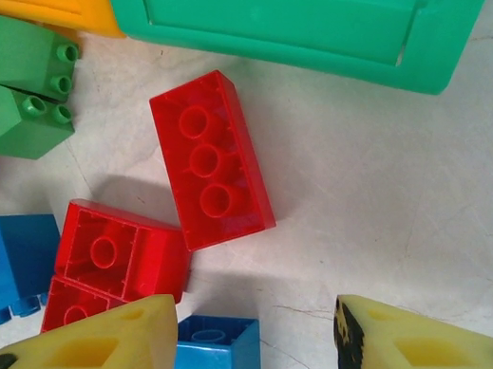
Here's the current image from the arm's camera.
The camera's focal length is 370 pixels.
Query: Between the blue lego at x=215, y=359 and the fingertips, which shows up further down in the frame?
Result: The blue lego at x=215, y=359
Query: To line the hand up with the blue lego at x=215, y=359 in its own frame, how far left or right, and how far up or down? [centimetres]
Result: 1.3 cm to the left / 3.9 cm down
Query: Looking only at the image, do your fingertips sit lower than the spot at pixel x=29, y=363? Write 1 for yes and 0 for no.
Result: 0
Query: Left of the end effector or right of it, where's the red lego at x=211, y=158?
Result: Left
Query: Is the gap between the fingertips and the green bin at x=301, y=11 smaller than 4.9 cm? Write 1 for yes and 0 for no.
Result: 0
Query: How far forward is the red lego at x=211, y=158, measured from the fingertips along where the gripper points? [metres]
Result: Approx. 0.066 m
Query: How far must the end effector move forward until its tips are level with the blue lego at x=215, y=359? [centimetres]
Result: Approx. 1.7 cm
